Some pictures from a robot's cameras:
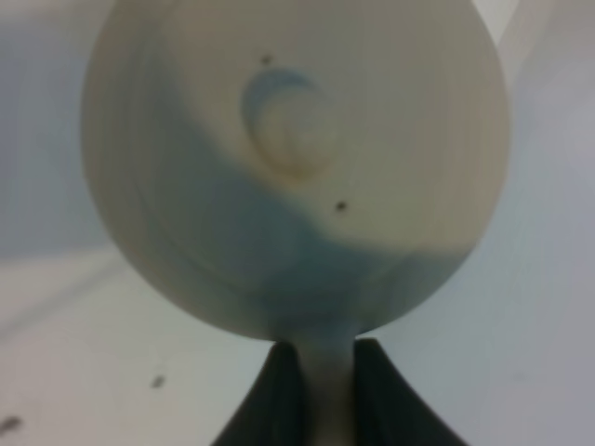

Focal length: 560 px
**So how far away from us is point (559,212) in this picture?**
It's about 43.0 centimeters away.

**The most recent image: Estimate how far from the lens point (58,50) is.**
16.2 centimeters.

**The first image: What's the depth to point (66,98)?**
17.2 centimeters from the camera.

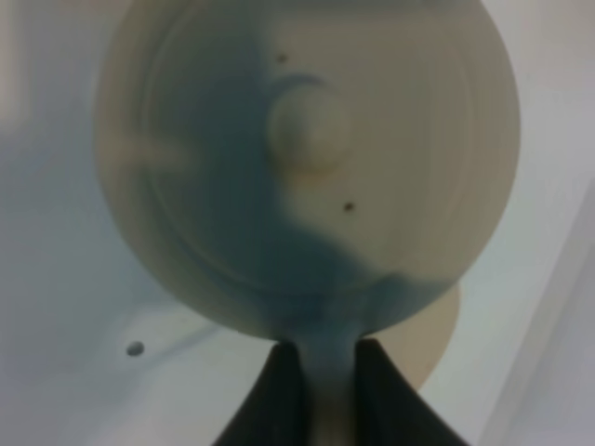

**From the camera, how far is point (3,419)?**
I'd say 18.7 centimeters.

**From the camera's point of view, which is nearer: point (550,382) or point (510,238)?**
Point (510,238) is the nearer one.

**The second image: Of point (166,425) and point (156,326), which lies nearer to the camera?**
Looks like point (156,326).

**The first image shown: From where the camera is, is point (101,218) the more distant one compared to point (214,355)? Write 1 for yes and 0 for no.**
0

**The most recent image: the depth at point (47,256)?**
Estimated at 16.9 centimeters.

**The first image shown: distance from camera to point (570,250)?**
Looks like 42.9 centimeters.

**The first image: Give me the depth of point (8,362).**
Point (8,362) sits about 20.9 centimeters away.

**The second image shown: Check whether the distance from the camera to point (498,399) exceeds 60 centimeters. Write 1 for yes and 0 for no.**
0

